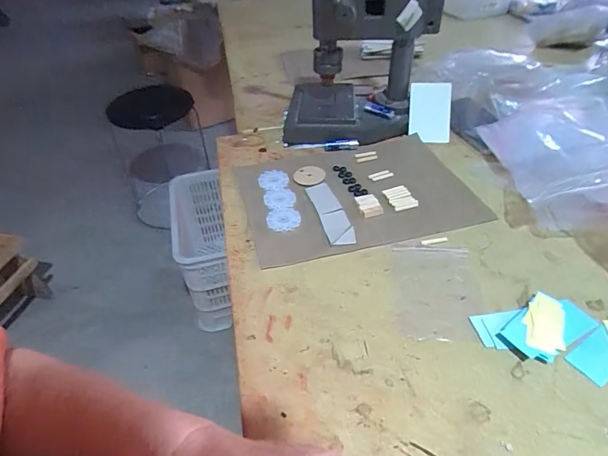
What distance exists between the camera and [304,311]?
1.217 ft

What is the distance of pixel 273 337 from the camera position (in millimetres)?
349

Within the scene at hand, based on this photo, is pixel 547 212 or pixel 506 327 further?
pixel 547 212

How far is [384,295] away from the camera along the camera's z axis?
1.265 ft

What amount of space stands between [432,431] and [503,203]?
30.9 cm

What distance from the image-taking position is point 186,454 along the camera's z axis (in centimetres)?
21.8

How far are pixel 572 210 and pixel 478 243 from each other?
0.347 ft

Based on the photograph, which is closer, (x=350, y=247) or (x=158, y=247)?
(x=350, y=247)

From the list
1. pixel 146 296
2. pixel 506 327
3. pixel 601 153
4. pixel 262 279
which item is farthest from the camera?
pixel 146 296

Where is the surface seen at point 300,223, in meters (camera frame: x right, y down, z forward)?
(-0.004, -0.005, 0.464)

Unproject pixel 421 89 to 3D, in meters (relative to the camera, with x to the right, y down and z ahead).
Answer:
(0.186, -0.220, 0.627)

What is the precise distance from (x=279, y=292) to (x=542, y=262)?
10.81 inches

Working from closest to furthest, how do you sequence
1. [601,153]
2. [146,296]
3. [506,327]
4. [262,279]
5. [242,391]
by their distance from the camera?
[242,391]
[506,327]
[262,279]
[601,153]
[146,296]

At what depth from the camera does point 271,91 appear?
784 mm

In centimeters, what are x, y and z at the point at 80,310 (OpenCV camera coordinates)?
(-78.6, 29.0, 139.2)

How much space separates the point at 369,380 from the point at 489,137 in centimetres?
42.1

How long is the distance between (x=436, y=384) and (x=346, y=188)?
0.273m

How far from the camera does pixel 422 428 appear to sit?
28.9 centimetres

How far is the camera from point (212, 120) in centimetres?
213.7

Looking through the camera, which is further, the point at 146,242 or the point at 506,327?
the point at 146,242

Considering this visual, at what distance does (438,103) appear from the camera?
60.6 centimetres

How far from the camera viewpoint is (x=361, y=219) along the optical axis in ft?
1.537

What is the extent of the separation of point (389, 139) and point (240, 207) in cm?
26.7
